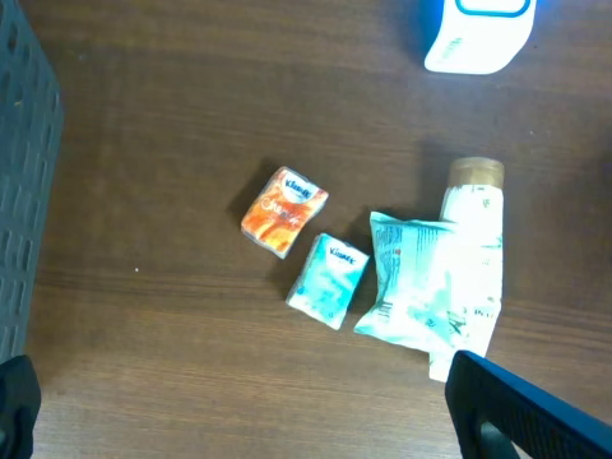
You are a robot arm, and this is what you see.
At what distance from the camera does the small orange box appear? Around 396 millimetres
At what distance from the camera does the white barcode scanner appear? Around 400 millimetres
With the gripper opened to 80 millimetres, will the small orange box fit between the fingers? Yes
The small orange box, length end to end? Around 77 millimetres
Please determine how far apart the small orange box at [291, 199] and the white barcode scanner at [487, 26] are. Around 257 millimetres
